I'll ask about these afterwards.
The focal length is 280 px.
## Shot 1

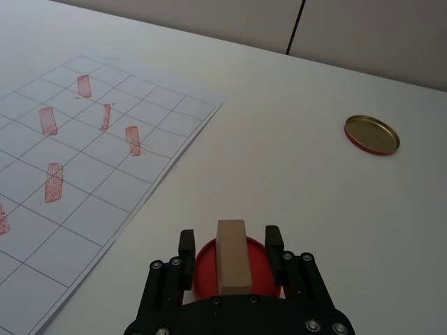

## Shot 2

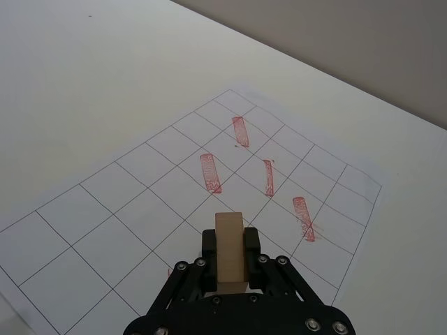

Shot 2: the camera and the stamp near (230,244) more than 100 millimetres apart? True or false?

true

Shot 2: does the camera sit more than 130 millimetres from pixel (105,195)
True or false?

true

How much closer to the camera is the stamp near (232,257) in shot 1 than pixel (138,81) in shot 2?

136 millimetres

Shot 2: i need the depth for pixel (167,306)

119 millimetres

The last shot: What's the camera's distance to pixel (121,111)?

265 millimetres

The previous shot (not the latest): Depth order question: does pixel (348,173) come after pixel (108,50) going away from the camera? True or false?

false

